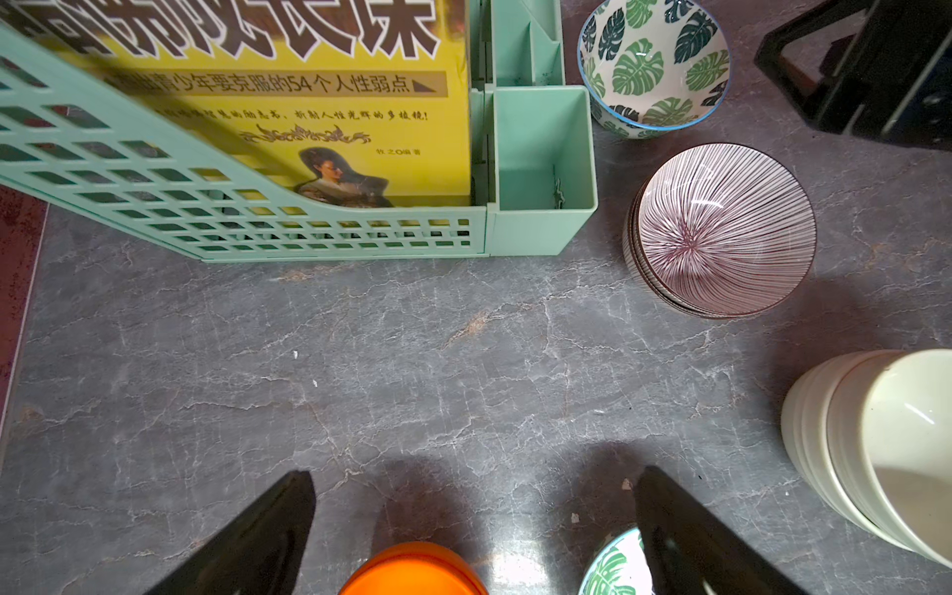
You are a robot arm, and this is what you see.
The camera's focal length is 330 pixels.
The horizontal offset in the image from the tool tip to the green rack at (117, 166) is 17.0 cm left.
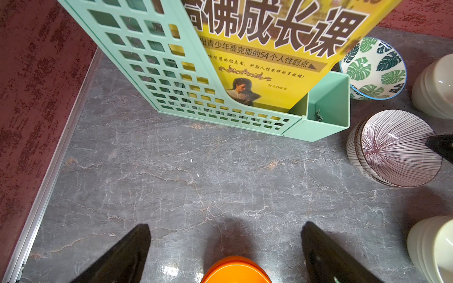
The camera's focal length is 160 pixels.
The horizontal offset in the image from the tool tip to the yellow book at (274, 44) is 4.5 cm right.
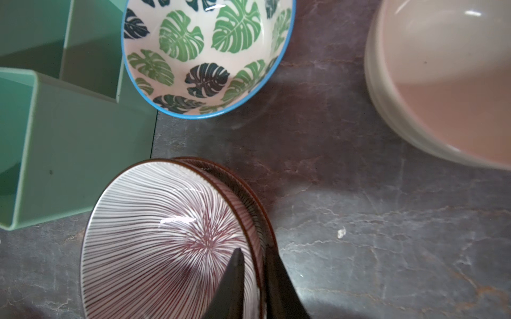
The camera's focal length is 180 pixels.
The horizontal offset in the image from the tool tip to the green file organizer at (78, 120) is 11.5 cm left.
